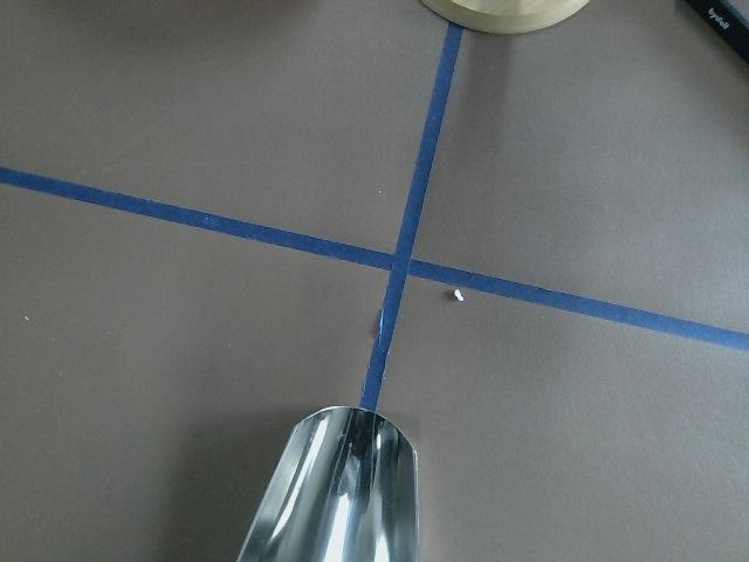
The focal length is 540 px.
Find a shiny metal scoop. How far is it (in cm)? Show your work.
Position in the image: (339, 500)
Edge pixels: (269, 484), (416, 484)
Size in pixels = 416 − 269 = 147 px
Physical size ≈ 8.2 cm
Distance from the camera = focal length × physical size ÷ size in pixels = 540 × 8.2 ÷ 147 = 30.1 cm
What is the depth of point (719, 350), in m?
0.323
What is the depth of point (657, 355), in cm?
32.3
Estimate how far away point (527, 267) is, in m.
0.329
